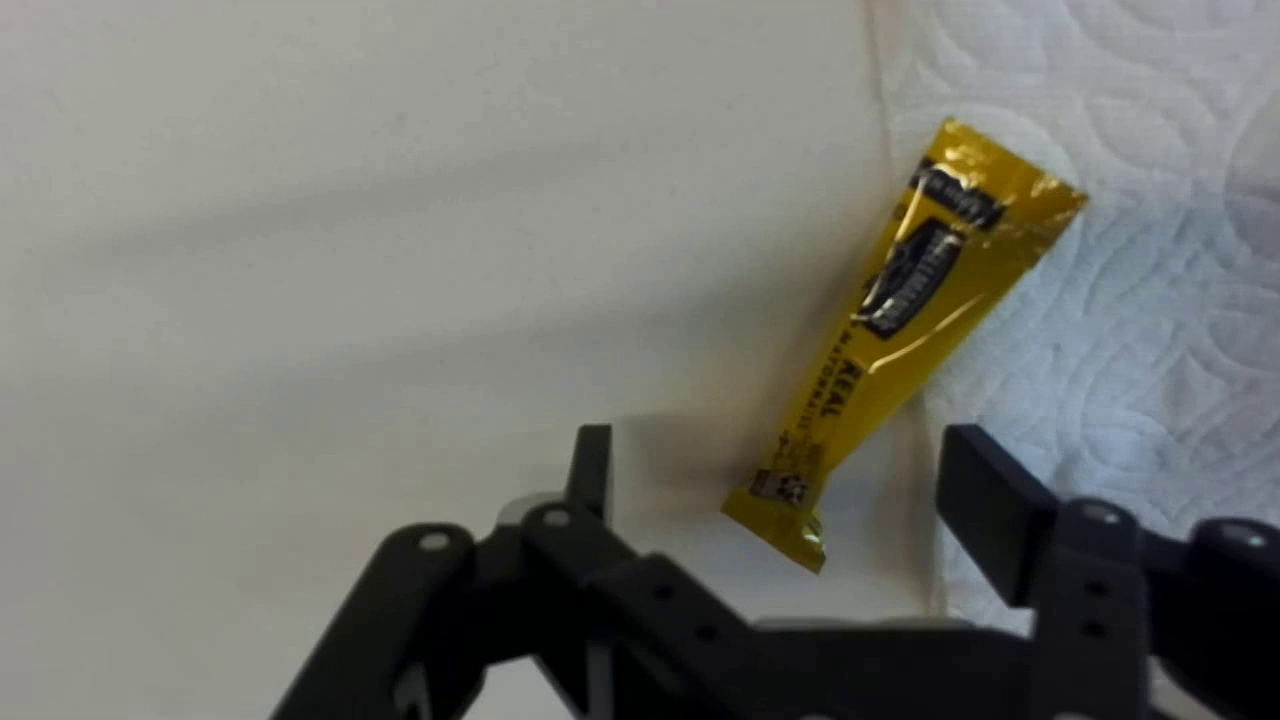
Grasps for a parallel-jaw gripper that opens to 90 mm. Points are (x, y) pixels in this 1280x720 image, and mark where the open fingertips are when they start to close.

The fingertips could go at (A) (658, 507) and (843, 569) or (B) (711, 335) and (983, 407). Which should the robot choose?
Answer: B

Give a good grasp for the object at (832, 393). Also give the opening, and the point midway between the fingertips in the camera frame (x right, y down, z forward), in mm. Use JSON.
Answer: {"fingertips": [[767, 334], [940, 391]], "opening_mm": 43, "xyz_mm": [47, 0, 162]}

